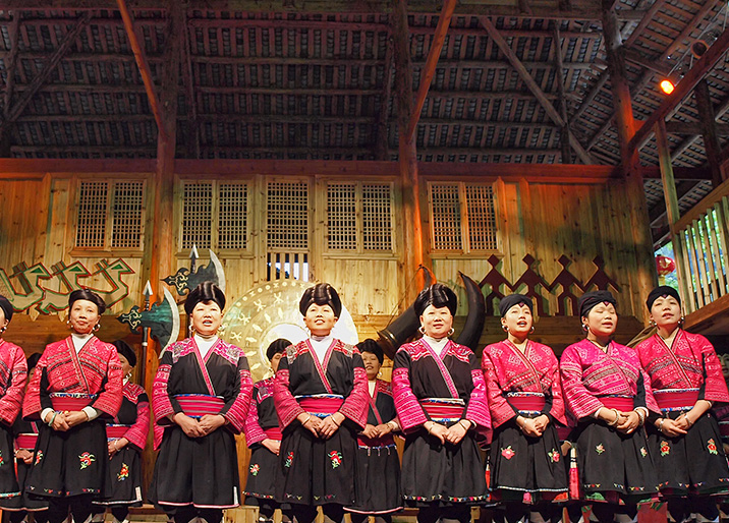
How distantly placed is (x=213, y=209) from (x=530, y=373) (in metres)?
6.20

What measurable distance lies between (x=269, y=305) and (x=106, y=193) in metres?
2.71

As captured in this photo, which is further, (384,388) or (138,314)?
(138,314)

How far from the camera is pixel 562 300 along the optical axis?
944 cm

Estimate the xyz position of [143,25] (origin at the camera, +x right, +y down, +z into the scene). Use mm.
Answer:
(-3029, -3228, 10609)

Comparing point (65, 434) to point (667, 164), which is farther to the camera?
point (667, 164)

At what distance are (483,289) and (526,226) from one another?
108 cm

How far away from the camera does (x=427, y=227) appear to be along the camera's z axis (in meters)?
9.72

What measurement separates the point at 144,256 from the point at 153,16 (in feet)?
11.9

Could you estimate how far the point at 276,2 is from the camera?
1019 cm

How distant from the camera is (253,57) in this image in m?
11.0

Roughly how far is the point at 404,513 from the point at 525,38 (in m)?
6.97

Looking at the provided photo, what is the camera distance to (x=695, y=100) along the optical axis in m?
10.6

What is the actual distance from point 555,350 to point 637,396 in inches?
193

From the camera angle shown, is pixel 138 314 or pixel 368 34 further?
pixel 368 34

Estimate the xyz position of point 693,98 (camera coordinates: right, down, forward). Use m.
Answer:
(4.34, -2.17, 10.90)

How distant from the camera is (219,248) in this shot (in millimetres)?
9362

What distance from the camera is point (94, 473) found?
143 inches

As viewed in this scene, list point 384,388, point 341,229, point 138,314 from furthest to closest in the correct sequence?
point 341,229, point 138,314, point 384,388

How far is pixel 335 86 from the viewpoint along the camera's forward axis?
11.6 m

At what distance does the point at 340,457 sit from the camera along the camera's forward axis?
12.4 ft

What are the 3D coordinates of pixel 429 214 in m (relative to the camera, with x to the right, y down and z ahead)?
(0.78, -0.58, 9.78)

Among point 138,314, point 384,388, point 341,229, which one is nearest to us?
point 384,388
